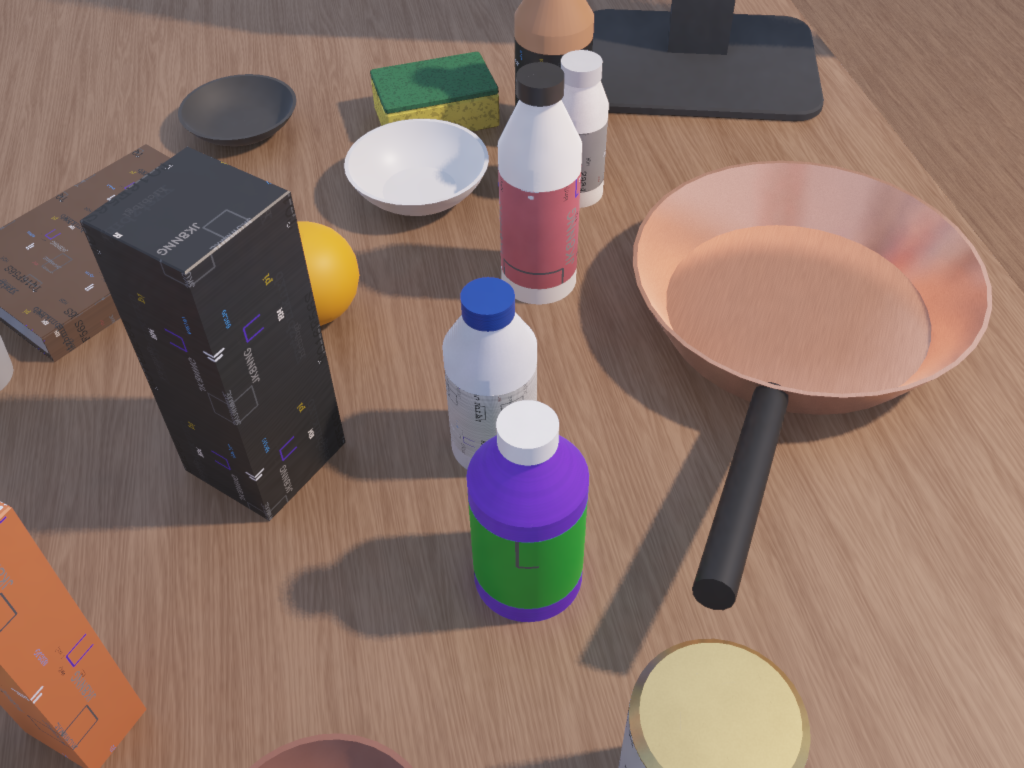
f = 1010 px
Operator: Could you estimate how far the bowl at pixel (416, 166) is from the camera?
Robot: 84.1 centimeters
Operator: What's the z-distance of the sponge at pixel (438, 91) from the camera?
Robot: 85.3 centimeters
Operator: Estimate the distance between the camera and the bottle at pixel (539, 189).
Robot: 65.8 centimeters
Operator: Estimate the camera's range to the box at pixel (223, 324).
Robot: 49.9 centimeters
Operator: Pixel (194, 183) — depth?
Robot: 50.5 centimeters
